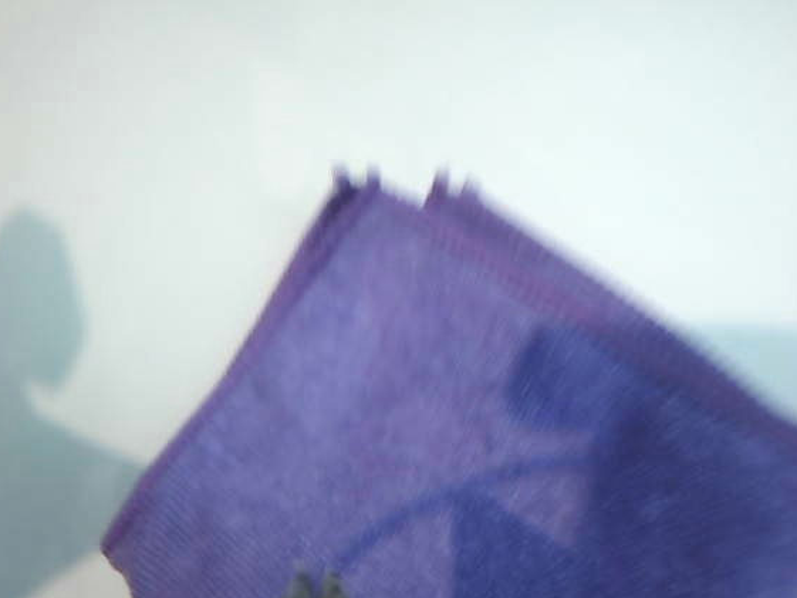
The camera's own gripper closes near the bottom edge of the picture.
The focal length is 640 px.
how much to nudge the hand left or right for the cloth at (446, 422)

Should be 26 mm to the right.

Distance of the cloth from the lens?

I'd estimate 179 mm.

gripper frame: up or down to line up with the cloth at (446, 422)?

It's down in the gripper's frame.

